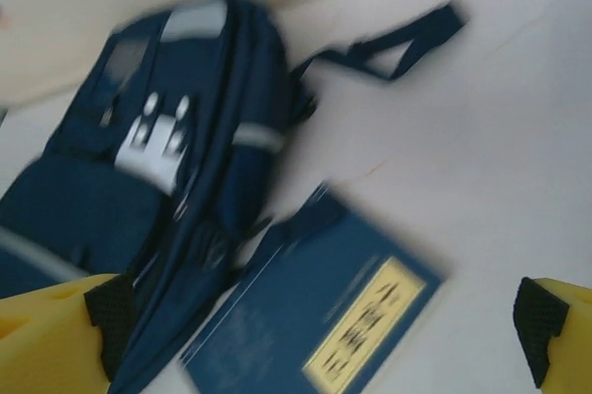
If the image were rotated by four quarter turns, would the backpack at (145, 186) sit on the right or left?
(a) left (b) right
(a)
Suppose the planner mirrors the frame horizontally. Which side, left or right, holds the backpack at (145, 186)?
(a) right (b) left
(a)
